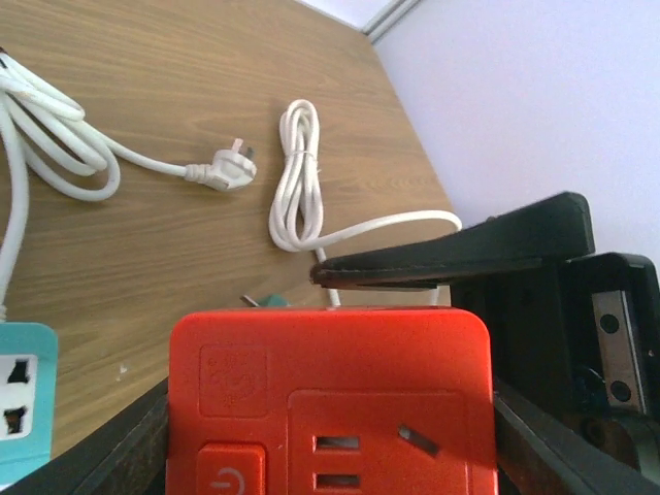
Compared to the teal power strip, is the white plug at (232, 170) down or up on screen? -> up
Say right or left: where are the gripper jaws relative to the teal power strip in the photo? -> right
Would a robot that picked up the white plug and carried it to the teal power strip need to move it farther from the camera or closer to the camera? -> closer
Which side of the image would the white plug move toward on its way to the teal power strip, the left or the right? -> left
